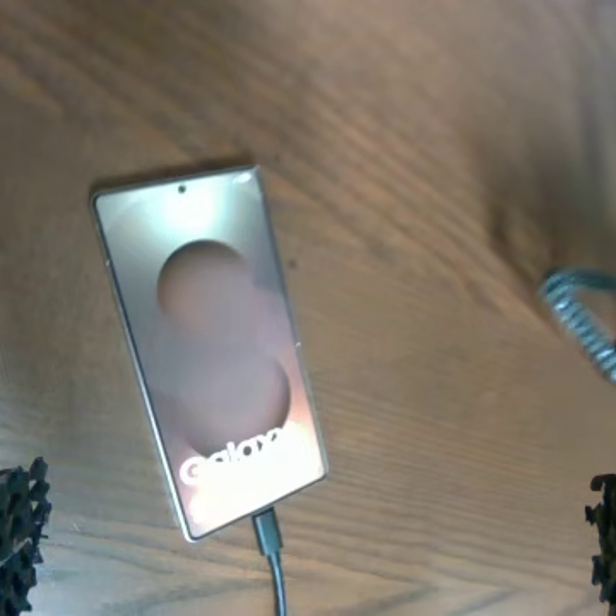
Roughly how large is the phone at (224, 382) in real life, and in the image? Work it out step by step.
Actual span ≈ 15.9 cm
Edges: (173, 180), (256, 510)
Span in the image = sqrt((256 - 173)^2 + (510 - 180)^2) = 340 px
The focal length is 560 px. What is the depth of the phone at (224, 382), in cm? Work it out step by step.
Distance = focal length * actual span / span in the image = 560 * 15.9 / 340 = 26.2 cm
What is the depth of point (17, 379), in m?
0.221
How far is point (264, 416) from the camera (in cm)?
27.0
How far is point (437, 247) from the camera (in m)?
0.340
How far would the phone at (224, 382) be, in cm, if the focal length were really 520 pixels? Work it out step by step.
Distance = focal length * actual span / span in the image = 520 * 15.9 / 340 = 24.3 cm
